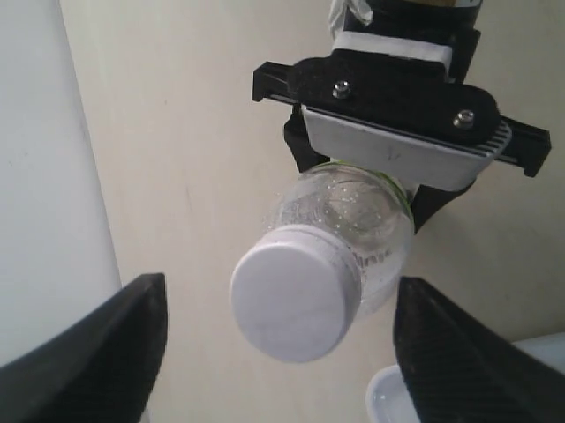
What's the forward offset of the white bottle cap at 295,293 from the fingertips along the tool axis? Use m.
0.011 m.
